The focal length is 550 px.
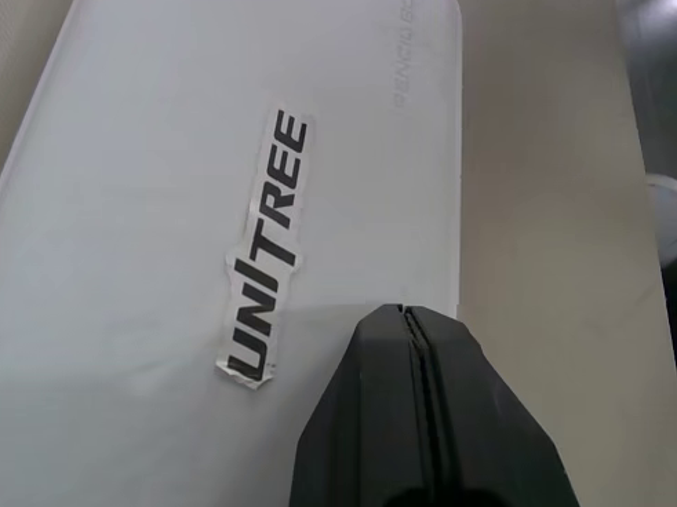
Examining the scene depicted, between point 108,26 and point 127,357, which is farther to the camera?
point 108,26

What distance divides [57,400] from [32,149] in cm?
4.2

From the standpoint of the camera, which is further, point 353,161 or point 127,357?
point 353,161

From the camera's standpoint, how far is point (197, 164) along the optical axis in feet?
0.316

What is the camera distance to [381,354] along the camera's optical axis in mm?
71

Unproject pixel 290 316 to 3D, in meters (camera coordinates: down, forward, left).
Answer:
(0.011, 0.092, 0.008)

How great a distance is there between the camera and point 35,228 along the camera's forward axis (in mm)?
84

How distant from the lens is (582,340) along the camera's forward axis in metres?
0.139

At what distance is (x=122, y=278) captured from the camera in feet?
0.276

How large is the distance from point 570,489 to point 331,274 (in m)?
0.054

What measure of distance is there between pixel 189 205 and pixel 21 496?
0.049 m

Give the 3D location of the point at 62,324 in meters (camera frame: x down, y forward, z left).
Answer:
(0.010, 0.079, 0.040)

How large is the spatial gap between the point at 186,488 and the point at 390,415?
0.035m

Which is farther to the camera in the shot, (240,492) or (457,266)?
(457,266)

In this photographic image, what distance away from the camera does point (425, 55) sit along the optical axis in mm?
129

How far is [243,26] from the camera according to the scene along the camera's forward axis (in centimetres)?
11.1

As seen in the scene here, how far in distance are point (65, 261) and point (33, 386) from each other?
19 millimetres

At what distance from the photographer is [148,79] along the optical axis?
0.099m

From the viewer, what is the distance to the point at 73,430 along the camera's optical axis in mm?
74

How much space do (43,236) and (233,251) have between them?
2.8 cm

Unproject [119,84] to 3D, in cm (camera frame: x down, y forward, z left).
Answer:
(-2.9, 9.7, 3.8)
